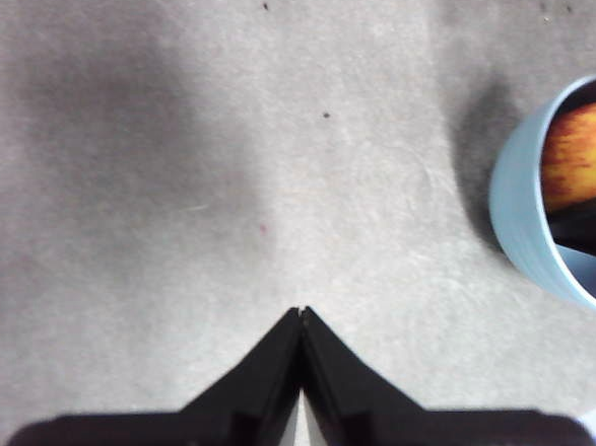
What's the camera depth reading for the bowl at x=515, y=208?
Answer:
About 21.7 centimetres.
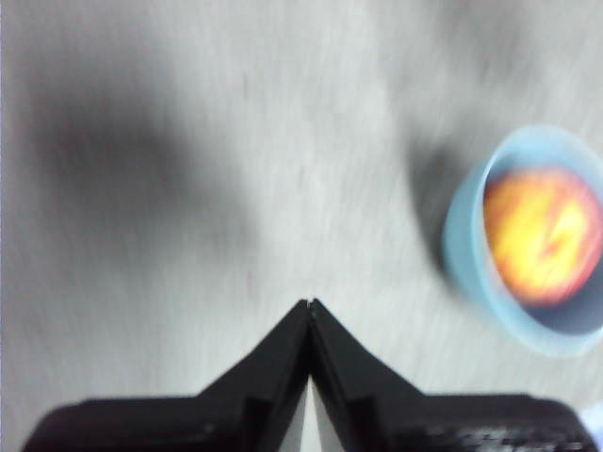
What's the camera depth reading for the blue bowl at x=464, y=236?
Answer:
About 23.1 centimetres.
